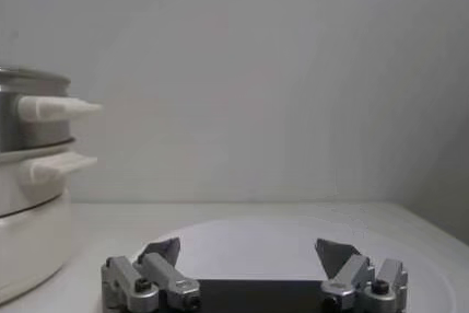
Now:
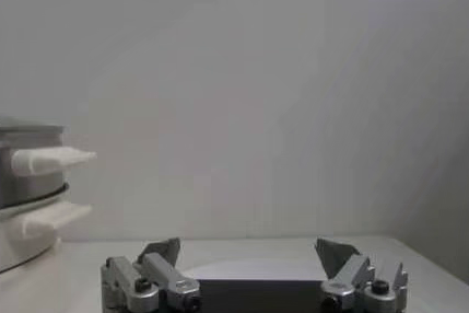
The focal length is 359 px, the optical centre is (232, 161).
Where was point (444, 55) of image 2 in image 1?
[456, 18]
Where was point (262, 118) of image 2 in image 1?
[269, 82]
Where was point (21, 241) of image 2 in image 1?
[29, 185]
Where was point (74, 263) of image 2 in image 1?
[82, 221]
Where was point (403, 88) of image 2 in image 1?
[413, 52]
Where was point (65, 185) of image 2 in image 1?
[71, 138]
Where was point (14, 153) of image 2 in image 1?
[21, 98]
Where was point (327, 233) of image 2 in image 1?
[331, 199]
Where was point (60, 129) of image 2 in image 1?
[67, 80]
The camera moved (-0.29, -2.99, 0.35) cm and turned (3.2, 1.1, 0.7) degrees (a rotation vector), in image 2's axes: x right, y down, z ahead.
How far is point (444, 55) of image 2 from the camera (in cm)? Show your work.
Match in image 1: (456, 18)
Lens distortion: small
Corrected for the turn = (456, 18) rotated by (-3.2, -1.1, -0.7) degrees = (441, 40)
Shift in y = 40 - 55 = -15 px
Pixels from centre = 40 - 161 = -121 px
Depth = (focal length * move down - pixels from centre * move ahead) / shift = (359 * (-2.99) - (-121) * 0.35) / (-15) = (-1073.41 - (-42.35)) / (-15) = -1031.06 / (-15) = 68.7 cm
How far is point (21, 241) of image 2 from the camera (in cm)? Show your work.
Match in image 1: (29, 185)
Lens distortion: small
Corrected for the turn = (29, 185) rotated by (-3.2, -1.1, -0.7) degrees = (19, 208)
Shift in y = 208 - 241 = -33 px
Pixels from centre = 208 - 161 = 47 px
Depth = (focal length * move down - pixels from centre * move ahead) / shift = (359 * (-2.99) - 47 * 0.35) / (-33) = (-1073.41 - 16.45) / (-33) = -1089.86 / (-33) = 33.0 cm
